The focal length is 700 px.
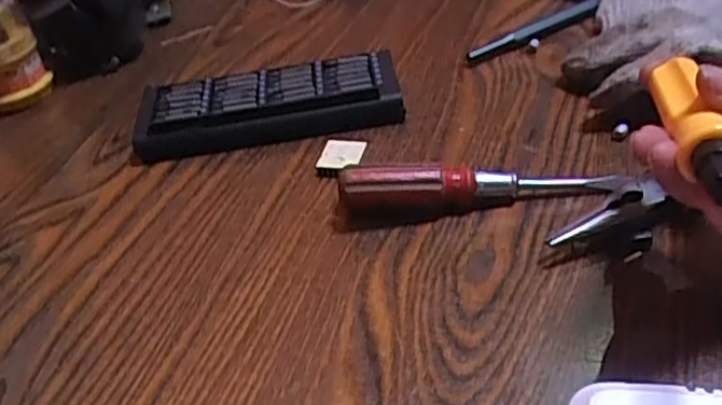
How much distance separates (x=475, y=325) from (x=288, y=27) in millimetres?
301

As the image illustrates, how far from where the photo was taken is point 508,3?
0.479 m

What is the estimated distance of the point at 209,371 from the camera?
0.285 meters

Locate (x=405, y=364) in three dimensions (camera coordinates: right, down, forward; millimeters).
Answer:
(18, 64, 276)

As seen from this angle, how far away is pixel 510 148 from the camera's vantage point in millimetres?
370

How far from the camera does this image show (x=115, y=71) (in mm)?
493

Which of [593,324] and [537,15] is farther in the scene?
[537,15]

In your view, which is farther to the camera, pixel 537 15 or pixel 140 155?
pixel 537 15

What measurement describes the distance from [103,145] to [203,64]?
11.1 cm

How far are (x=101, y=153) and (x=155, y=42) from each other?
0.430 feet

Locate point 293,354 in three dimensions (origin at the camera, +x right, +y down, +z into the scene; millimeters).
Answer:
(-28, 62, 286)

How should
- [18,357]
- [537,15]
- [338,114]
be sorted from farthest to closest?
[537,15] → [338,114] → [18,357]

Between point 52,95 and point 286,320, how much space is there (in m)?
0.275

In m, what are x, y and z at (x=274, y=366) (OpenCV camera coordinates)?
(-0.035, 0.066, 0.282)

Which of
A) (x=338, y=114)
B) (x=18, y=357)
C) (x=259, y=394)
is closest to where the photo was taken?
(x=259, y=394)

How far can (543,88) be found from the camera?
0.405m

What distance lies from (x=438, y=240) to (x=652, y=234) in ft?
0.308

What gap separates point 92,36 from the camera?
0.479 meters

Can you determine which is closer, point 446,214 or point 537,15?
point 446,214

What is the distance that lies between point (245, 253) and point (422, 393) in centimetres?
11.6

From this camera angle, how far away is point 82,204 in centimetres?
38.0

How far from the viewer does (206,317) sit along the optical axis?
308 millimetres

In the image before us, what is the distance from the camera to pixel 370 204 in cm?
33.2
